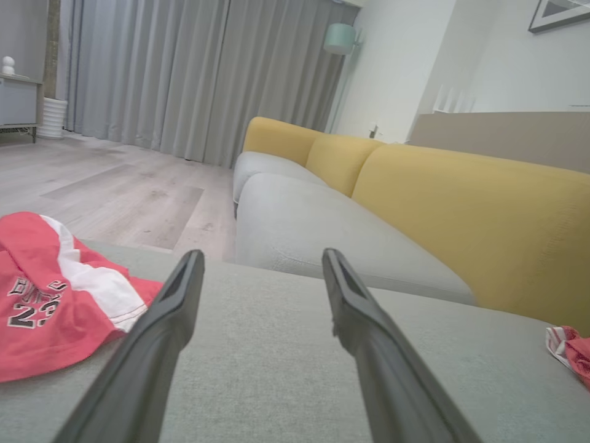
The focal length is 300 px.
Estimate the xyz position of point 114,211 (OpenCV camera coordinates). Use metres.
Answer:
(-0.910, -0.050, 1.418)

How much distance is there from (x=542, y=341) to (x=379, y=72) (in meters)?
2.540

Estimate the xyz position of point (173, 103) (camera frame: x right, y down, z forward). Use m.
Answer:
(-1.387, -1.353, 3.344)

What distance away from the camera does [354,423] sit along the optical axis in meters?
0.229

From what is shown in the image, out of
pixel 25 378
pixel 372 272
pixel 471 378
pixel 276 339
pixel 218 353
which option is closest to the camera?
pixel 25 378

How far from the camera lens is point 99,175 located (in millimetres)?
1950

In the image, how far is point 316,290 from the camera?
1.429 feet

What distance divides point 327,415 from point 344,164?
1.814m

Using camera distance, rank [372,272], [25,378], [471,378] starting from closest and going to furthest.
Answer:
[25,378] < [471,378] < [372,272]

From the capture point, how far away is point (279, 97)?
140.16 inches

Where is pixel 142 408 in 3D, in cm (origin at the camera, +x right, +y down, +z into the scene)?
(-2.9, 3.6, 5.3)

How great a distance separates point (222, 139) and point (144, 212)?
88.42 inches

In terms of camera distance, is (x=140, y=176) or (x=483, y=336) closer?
(x=483, y=336)

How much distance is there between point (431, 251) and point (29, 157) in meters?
2.486

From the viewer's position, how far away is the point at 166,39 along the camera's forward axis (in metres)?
3.130

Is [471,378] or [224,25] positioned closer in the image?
[471,378]

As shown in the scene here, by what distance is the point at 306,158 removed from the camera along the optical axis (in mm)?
2877

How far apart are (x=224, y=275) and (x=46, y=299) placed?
21.3 centimetres

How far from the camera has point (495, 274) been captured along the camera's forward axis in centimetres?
80.1

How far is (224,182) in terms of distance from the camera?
277.9 cm

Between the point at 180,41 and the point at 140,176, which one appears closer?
the point at 140,176

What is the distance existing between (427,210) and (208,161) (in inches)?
118.35

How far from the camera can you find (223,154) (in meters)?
3.623
